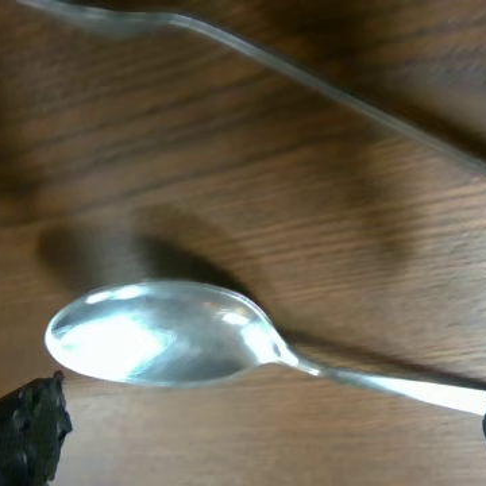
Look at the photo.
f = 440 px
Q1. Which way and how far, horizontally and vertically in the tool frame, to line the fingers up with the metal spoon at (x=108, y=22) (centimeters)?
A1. 4.0 cm left; 7.6 cm up.

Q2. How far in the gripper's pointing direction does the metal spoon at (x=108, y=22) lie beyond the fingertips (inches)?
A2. Approx. 1.8 in.

